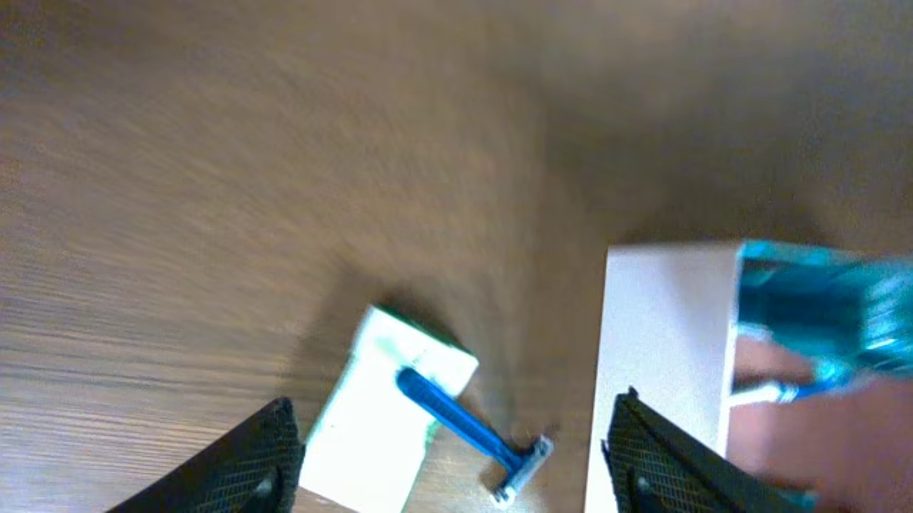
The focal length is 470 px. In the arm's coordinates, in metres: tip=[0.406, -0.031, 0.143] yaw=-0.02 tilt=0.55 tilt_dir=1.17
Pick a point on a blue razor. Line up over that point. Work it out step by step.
Blue razor: at (425, 394)
Where the gripper would land: (395, 343)
Gap right in the picture: about 0.011 m
Gap up in the picture: about -0.020 m
Picture right, in the arm's axes = (cos(yaw), sin(yaw)) = (cos(-0.02), sin(-0.02)) = (1.000, -0.020)
Picture up, in the arm's axes = (-sin(yaw), cos(yaw)) = (0.020, 1.000)
Move = gap right * picture right + gap up * picture up = 0.011 * (1.000, -0.020) + (-0.020) * (0.020, 1.000) = (0.011, -0.020) m
Goal = tip + move = (0.406, -0.031) + (0.011, -0.020) = (0.417, -0.051) m
Length of the move = sqrt(0.011^2 + (-0.020)^2) = 0.023 m
Lined up to begin with (within 0.02 m)? 0.023 >= 0.02, so no
